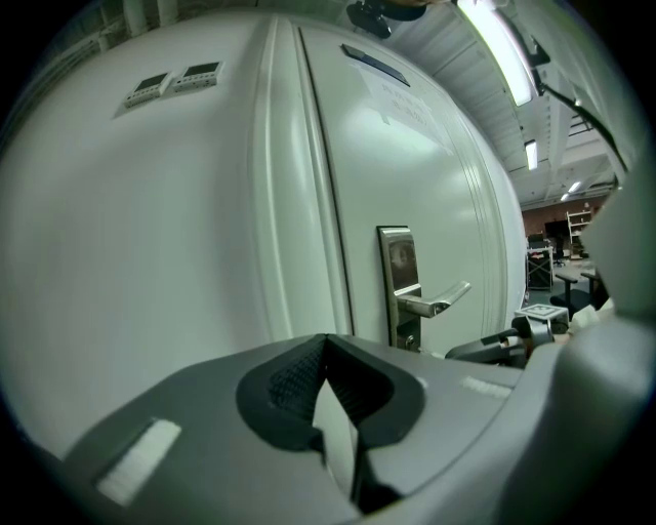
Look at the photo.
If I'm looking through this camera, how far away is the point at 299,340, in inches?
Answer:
3.6 inches
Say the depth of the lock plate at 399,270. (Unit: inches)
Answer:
8.7 inches
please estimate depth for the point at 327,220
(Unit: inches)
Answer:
7.6 inches
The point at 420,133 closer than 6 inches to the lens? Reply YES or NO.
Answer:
NO
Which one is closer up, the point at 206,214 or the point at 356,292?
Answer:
the point at 206,214
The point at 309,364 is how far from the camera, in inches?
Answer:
3.2 inches
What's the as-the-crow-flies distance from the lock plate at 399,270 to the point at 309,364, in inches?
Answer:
7.5 inches
